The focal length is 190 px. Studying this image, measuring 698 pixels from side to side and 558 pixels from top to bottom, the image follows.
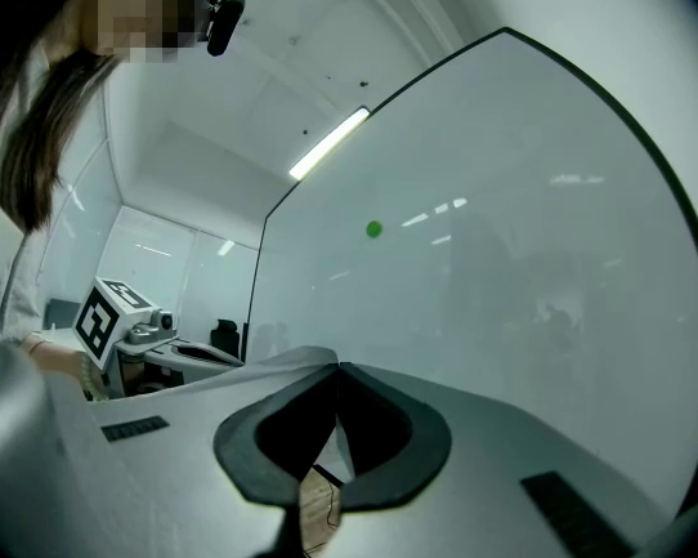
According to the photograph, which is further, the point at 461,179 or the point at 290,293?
the point at 290,293

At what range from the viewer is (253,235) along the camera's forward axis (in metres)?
2.76

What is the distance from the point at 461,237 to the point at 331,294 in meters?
0.27

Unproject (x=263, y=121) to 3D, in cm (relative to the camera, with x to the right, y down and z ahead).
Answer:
(-112.0, -207.6, 197.3)

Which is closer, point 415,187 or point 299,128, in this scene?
point 415,187

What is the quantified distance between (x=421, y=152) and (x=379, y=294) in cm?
26.9

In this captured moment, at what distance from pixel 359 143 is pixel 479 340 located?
52.5 centimetres

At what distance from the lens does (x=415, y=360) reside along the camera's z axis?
24.8 cm

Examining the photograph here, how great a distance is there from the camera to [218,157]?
2.31 m

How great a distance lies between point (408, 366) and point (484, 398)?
0.345 feet

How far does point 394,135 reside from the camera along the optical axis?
36.6 cm

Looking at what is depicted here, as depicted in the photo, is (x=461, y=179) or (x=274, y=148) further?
(x=274, y=148)

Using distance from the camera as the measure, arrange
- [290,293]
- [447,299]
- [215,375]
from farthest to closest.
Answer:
[290,293], [447,299], [215,375]

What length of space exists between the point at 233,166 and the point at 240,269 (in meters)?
1.67

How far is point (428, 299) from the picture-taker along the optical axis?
10.03 inches

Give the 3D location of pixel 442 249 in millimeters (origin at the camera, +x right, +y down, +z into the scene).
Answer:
(129, -40, 253)

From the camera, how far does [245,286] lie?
2.63 meters

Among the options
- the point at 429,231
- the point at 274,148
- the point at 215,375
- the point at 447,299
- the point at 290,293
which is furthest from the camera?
the point at 274,148

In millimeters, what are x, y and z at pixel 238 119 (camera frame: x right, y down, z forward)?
(-1443, -2106, 1865)

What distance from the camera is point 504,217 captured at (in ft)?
0.64

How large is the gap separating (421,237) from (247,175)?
11.073 feet

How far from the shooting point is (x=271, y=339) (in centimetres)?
60.3

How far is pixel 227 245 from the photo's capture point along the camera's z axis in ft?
8.23
